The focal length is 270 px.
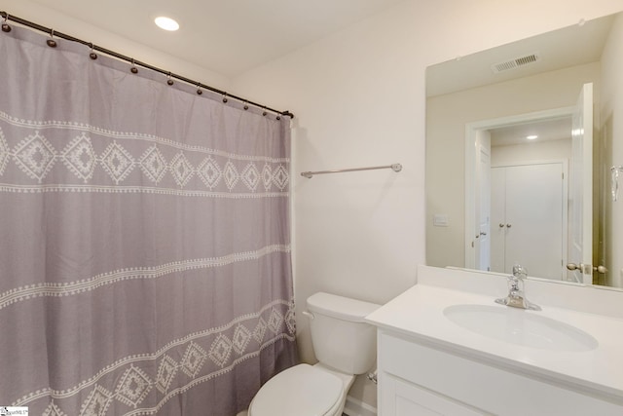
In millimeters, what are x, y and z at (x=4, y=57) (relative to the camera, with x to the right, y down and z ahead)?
(-1012, -494, 894)

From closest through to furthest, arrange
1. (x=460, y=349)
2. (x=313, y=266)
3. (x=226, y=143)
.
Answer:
(x=460, y=349), (x=226, y=143), (x=313, y=266)

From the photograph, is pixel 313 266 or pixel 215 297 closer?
pixel 215 297

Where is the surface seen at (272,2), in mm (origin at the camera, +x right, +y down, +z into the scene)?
(-210, -1092, 1441)

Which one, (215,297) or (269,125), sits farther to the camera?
(269,125)

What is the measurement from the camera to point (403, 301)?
117 centimetres

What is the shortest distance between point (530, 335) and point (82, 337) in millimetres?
1698

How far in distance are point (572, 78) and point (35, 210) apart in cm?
208

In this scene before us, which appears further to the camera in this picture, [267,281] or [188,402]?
[267,281]

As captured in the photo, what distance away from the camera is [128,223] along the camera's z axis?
1.18 m

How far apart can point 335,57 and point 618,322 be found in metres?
1.80

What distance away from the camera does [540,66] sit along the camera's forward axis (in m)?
1.15

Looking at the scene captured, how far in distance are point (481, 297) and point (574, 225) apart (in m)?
0.46

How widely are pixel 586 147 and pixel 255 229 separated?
160cm

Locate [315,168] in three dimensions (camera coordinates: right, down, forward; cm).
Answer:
(3, -27, 183)

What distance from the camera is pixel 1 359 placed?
0.88 metres

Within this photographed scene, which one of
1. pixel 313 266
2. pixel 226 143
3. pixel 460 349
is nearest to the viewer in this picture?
pixel 460 349

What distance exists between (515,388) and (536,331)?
1.33ft

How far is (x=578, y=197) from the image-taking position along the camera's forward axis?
1084 mm

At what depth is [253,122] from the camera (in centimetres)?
169

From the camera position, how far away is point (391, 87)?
1.49 meters

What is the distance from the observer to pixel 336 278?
1.74 m

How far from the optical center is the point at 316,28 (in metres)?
1.67
